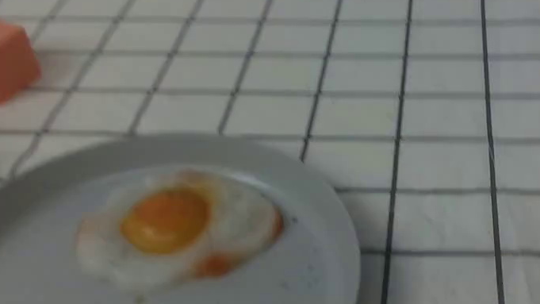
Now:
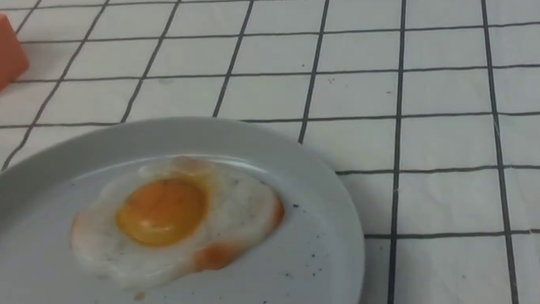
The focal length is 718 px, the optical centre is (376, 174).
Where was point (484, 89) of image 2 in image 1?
[481, 116]
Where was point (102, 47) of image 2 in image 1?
[113, 60]
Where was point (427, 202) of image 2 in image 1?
[422, 221]
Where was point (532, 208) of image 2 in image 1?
[522, 230]
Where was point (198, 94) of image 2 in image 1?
[205, 109]
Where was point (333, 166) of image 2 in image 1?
[333, 183]
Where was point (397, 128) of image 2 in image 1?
[396, 150]
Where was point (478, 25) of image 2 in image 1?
[478, 55]
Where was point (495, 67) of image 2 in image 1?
[493, 96]
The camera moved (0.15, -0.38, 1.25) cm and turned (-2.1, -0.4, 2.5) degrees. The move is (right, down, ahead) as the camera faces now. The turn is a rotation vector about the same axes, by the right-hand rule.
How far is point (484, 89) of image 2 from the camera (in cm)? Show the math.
Match in image 1: (481, 116)
Lens distortion: small
Corrected for the turn = (481, 116) rotated by (2.1, 0.4, -2.5) degrees = (483, 85)
Disparity in y = 85 − 89 = -4 px, too small to triangulate
Estimated depth ≈ 36.9 cm
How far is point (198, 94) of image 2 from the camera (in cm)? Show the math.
Match in image 1: (205, 109)
Lens distortion: small
Corrected for the turn = (205, 109) rotated by (2.1, 0.4, -2.5) degrees = (206, 90)
Disparity in x = 206 − 198 = 8 px, too small to triangulate
Estimated depth ≈ 38.7 cm
